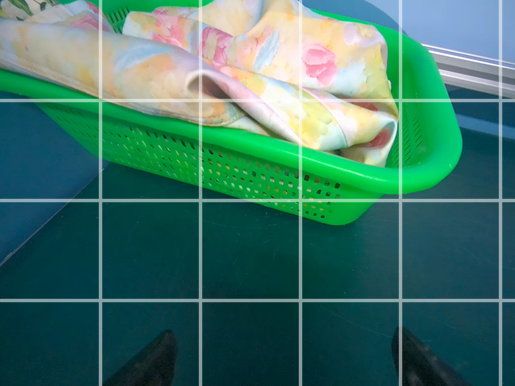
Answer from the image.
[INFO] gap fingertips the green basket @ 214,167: 12.3 centimeters
